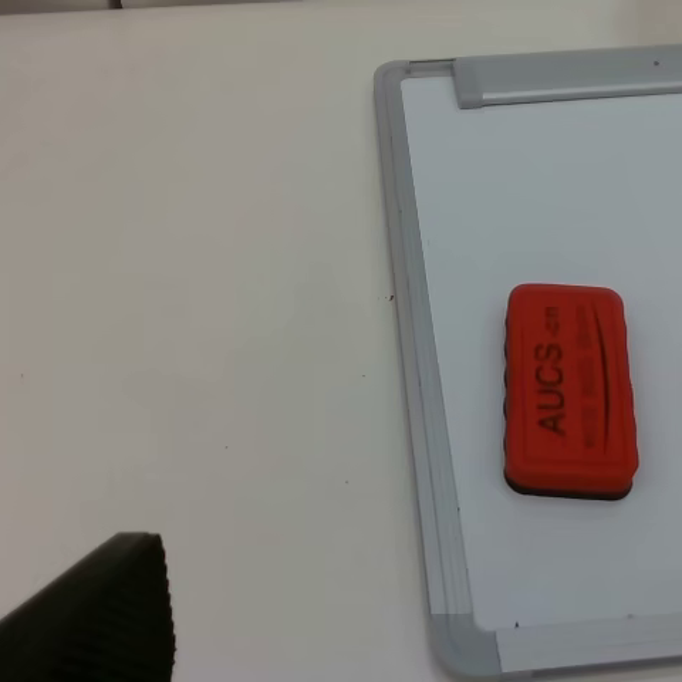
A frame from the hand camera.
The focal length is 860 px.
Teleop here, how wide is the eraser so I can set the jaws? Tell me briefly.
Best guess: 4.7 centimeters.

